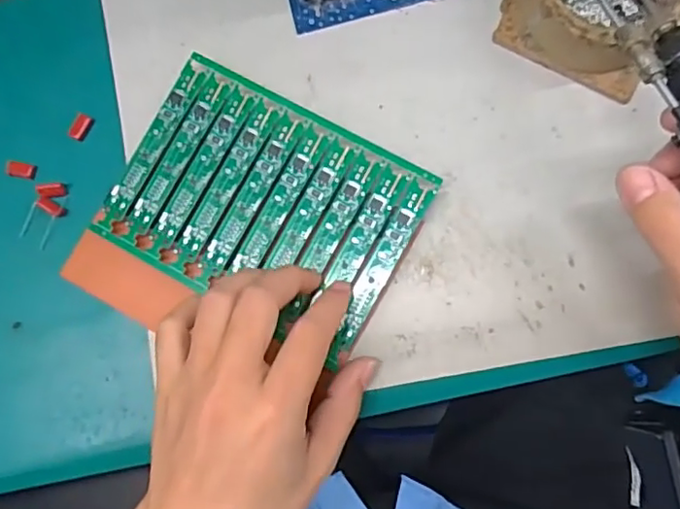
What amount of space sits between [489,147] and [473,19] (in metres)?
0.079

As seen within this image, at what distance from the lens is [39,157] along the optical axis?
36.6 centimetres

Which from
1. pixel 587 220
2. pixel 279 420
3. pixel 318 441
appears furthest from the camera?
pixel 587 220

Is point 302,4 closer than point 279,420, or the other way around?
point 279,420

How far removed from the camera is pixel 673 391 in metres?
0.325

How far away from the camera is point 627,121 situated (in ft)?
1.102

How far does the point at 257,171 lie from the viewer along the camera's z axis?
34.0cm

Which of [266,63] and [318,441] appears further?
[266,63]

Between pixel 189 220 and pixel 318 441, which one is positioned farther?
pixel 189 220

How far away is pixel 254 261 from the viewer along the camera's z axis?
33.4 centimetres

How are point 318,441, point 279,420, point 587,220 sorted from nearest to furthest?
point 279,420 < point 318,441 < point 587,220

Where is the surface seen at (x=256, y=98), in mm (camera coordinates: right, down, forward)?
(-48, -91, 346)

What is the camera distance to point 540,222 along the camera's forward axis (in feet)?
1.101

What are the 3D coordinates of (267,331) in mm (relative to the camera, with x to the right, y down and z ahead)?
(-34, 36, 281)

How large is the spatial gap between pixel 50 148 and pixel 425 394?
27.0cm

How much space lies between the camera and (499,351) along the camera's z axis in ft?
1.075

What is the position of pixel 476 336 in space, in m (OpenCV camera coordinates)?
(0.076, 0.045, 0.329)

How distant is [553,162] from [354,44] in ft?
0.453

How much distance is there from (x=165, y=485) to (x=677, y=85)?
30.0 cm

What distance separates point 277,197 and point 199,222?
47 millimetres

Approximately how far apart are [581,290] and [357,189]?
0.445ft

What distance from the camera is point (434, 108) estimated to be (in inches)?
13.84

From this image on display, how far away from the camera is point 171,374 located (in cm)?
29.1
